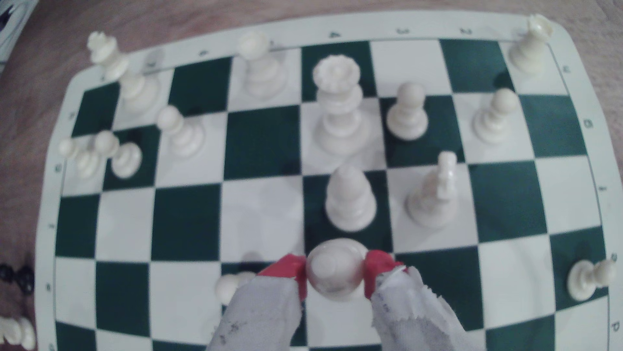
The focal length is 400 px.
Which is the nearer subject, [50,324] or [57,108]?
[50,324]

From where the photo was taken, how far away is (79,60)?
0.23 meters

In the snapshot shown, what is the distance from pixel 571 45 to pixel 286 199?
0.648ft

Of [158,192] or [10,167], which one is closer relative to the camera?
[158,192]

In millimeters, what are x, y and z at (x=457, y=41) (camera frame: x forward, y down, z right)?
(197, -78, 71)

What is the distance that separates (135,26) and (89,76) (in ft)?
0.16

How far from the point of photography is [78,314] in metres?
0.16

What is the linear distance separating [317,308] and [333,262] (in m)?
0.06

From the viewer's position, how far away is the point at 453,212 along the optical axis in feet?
0.52

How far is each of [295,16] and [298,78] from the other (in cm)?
4.7

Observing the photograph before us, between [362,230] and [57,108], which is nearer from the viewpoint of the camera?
[362,230]

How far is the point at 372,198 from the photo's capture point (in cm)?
16.2

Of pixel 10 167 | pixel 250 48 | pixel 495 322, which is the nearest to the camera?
pixel 495 322

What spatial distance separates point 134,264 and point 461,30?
21.2cm

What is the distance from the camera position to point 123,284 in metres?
0.17

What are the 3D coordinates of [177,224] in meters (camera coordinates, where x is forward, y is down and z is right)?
(0.175, 0.019, -0.070)

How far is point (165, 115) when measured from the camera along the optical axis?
0.532 ft

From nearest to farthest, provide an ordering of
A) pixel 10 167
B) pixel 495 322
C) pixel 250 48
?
1. pixel 495 322
2. pixel 250 48
3. pixel 10 167

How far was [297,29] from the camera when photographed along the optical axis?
0.684ft

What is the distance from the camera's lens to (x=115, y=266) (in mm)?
170

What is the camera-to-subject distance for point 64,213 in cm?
18.3

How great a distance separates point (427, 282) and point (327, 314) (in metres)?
0.04

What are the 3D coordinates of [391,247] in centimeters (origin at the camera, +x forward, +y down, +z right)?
(16.2, 2.6, 2.6)
